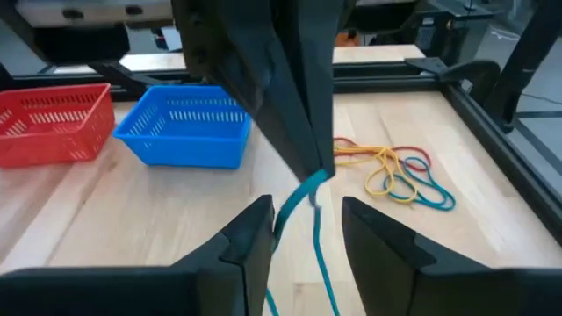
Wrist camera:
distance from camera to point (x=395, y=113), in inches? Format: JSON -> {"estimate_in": 17.0}
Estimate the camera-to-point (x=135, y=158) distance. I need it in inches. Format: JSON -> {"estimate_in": 14.8}
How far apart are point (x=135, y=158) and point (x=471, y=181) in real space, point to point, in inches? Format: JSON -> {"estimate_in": 16.4}
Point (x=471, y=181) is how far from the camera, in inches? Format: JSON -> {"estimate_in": 13.0}
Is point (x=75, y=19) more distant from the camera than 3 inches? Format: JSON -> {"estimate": true}
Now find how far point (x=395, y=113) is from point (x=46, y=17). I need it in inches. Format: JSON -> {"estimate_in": 16.4}
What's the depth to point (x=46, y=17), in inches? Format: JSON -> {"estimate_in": 4.1}
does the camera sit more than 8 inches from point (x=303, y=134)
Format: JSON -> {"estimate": false}
